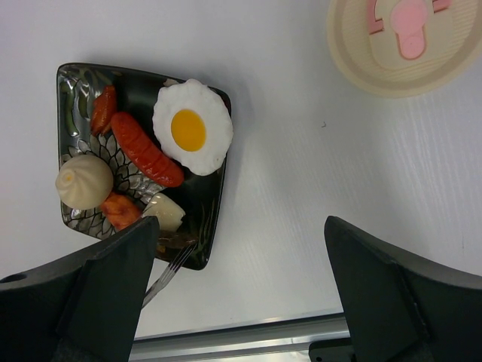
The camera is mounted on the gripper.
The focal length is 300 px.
Query: If this photo were printed mirror-reversed across a two-page spread, which page would the plate at (71, 79) be on, left or right?
Result: right
Query: Which side of the plate at (71, 79) would you tap to send it away from the middle of the picture, right or left?
Result: right
Query: If I push the red sausage from its right side, will it move toward the centre or away from the centre of the photo?
Result: away from the centre
Query: Would a small move of the gripper to the camera's right take it farther from the fried egg at (192, 128)?
Result: yes
Query: Rejecting the object shown lower in the frame, which of the pale cube at (166, 213) or the red sausage would be chosen?
Result: the red sausage
